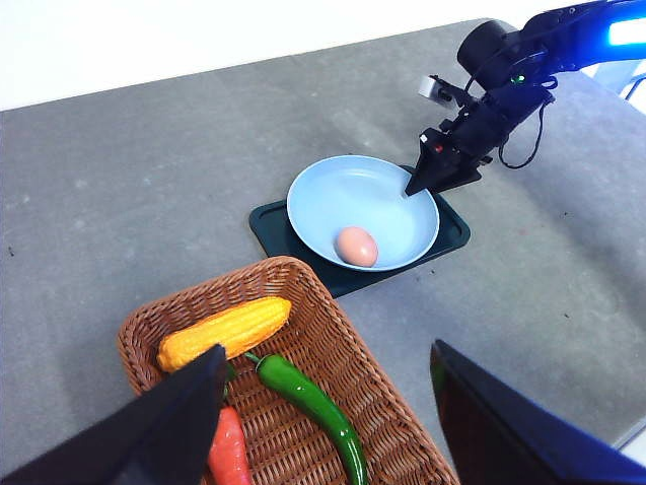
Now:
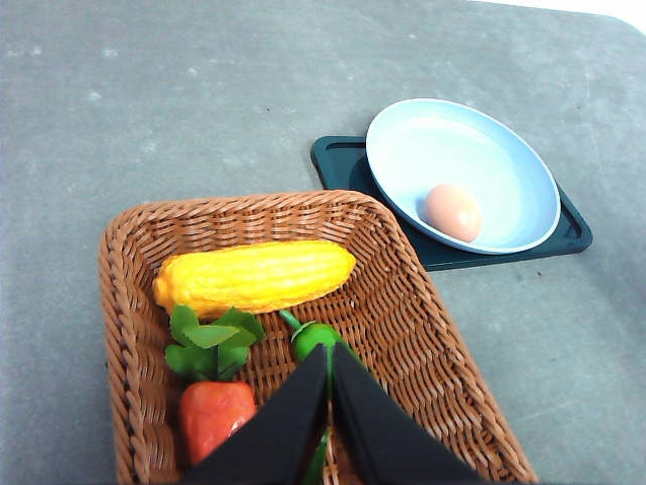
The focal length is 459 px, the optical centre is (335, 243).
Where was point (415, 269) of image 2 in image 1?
[328, 303]
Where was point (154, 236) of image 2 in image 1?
[150, 327]
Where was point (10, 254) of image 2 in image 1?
[56, 359]
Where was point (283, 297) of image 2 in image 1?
[244, 344]
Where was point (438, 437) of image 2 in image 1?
[362, 408]
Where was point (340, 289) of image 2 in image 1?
[285, 325]
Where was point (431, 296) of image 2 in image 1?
[341, 319]
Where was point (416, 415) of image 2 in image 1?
[346, 397]
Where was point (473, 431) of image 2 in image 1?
[378, 399]
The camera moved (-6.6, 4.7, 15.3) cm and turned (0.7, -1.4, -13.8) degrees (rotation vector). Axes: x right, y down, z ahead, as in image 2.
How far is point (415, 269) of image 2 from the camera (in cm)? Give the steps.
Same point in image 1: (328, 303)
Lens distortion: small
Corrected for the turn = (328, 303) rotated by (-0.7, 1.4, 13.8) degrees = (324, 307)
Parallax in x = 324 - 415 = -91 px
Pixels from centre = 324 - 335 = -11 px
Depth = (focal length * move right - pixels from centre * move ahead) / parallax = (459 * (-6.6) - (-11) * 15.3) / (-91) = (-3029.4 - (-168.3)) / (-91) = -2861.1 / (-91) = 31.4 cm
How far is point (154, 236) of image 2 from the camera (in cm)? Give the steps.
Same point in image 1: (150, 327)
Lens distortion: small
Corrected for the turn = (150, 327) rotated by (-0.7, 1.4, 13.8) degrees = (147, 287)
Parallax in y = 287 - 236 = 51 px
Pixels from centre = 287 - 243 = 44 px
Depth = (focal length * move down - pixels from centre * move ahead) / parallax = (459 * 4.7 - 44 * 15.3) / 51 = (2157.3 - 673.2) / 51 = 1484.1 / 51 = 29.1 cm
